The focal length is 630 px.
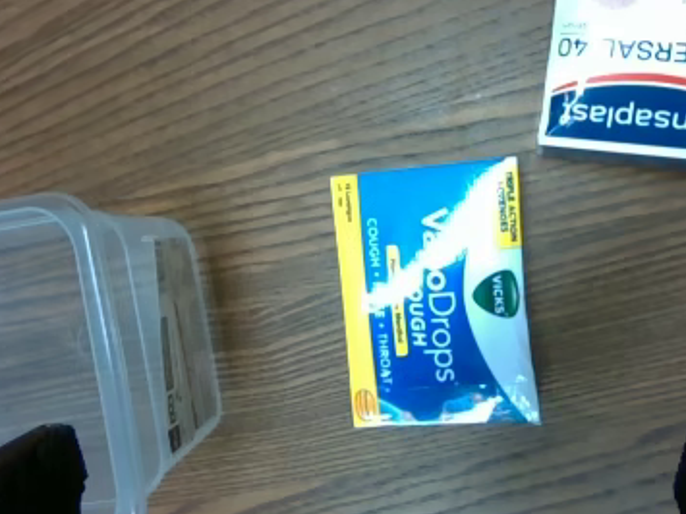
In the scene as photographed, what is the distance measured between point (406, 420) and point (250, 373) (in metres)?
0.09

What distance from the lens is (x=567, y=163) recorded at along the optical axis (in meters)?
0.28

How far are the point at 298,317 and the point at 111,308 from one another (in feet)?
0.35

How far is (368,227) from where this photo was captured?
10.65 inches

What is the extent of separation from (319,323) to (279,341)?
23 mm

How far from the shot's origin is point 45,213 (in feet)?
0.74

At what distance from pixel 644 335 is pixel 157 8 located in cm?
28.5

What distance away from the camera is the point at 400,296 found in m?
0.27

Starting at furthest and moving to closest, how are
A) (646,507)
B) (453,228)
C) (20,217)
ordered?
(646,507) → (453,228) → (20,217)

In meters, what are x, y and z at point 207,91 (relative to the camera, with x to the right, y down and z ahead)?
(-0.068, -0.084, 0.317)

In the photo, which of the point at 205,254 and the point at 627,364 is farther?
the point at 205,254

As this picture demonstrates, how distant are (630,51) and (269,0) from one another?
0.17 metres

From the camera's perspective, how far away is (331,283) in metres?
0.31

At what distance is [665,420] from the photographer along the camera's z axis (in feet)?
0.90

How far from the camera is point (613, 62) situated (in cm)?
23.4

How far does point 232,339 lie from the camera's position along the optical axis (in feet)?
1.06

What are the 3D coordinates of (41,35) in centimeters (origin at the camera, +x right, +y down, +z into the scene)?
(-16.2, -11.9, 33.8)

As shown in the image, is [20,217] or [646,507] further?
[646,507]

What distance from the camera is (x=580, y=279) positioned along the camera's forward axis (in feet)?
0.92

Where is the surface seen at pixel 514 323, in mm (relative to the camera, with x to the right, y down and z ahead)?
(71, 27, 257)

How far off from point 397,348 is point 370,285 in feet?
0.10

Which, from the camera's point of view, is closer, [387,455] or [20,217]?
[20,217]

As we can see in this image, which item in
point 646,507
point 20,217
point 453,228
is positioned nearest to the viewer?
point 20,217
